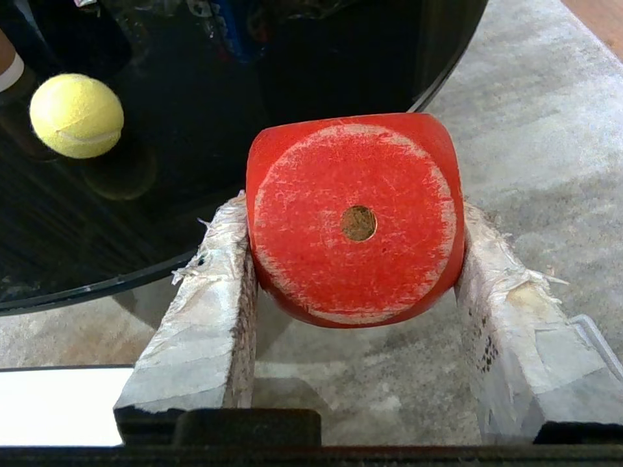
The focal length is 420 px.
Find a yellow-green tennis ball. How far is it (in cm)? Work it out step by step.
Pixel: (76, 114)
Opposite edges: (64, 155), (87, 77)
Size in the image = √((87 − 64)² + (155 − 77)²) = 81 px
Physical size ≈ 6.3 cm
Depth = focal length × physical size ÷ size in the image = 420 × 6.3 ÷ 81 = 32.7 cm
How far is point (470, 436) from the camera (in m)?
0.615
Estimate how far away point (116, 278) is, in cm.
30.2
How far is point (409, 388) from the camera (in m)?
0.650
